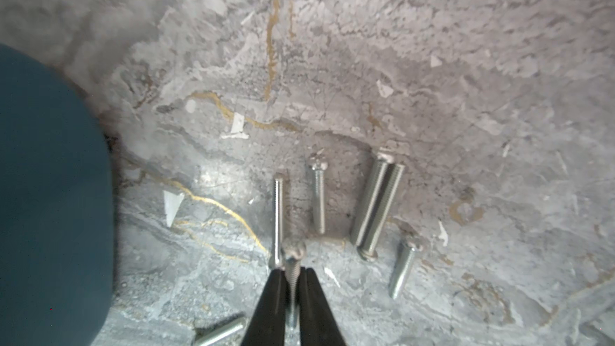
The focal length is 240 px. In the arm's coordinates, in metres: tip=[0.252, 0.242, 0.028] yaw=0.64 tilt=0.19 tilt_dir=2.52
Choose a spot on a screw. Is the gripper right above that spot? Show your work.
Screw: pixel (367, 249)
Going straight down, the gripper lands at: (301, 251)
Error right in the picture ≈ 0.031 m
Error up in the picture ≈ 0.005 m
Picture right, in the arm's axes = (cos(yaw), sin(yaw)) = (cos(0.64), sin(0.64)) = (0.802, 0.597)
Picture up, in the arm's axes = (-sin(yaw), cos(yaw)) = (-0.597, 0.802)
Move = error right × picture right + error up × picture up = 0.031 × (0.802, 0.597) + 0.005 × (-0.597, 0.802) = (0.022, 0.023) m
Goal = tip + move = (0.252, 0.242) + (0.022, 0.023) = (0.274, 0.265) m
Distance to move = √(0.022² + 0.023²) = 0.032 m
Lined up (within 0.02 m)? 0.032 ≥ 0.02, so no
